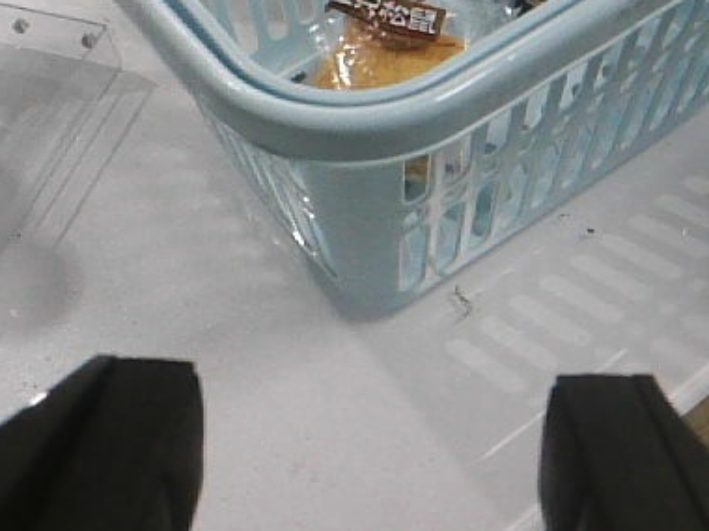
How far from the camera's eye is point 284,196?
16.00 inches

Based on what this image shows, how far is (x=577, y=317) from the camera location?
16.97 inches

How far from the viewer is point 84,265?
1.548 feet

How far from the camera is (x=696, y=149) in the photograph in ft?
1.555

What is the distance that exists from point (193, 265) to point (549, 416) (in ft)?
1.209

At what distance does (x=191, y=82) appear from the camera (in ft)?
0.958

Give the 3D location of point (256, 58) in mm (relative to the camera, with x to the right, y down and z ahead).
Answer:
(-54, -114, 500)

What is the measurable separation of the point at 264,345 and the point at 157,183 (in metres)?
0.118

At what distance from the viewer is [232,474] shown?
0.408 meters

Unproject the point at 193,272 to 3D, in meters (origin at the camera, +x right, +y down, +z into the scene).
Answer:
(-0.081, 0.004, 0.463)

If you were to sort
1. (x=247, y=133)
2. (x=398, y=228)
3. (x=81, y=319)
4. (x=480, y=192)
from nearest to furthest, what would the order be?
(x=247, y=133)
(x=398, y=228)
(x=480, y=192)
(x=81, y=319)

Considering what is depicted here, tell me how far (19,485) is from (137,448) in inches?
0.60

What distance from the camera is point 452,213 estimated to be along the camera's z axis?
381 mm

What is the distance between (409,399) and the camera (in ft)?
1.370

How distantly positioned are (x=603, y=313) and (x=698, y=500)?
353mm

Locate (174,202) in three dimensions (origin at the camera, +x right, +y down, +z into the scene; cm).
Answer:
(-9.5, -3.4, 48.7)

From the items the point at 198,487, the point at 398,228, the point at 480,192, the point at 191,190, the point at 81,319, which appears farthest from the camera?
the point at 191,190

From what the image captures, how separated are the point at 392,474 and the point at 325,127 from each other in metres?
0.190

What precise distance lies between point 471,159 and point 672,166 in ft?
0.571

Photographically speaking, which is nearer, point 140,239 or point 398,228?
point 398,228

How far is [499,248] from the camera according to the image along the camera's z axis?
1.486 ft

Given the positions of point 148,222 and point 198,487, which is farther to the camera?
point 148,222

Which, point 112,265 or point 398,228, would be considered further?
point 112,265
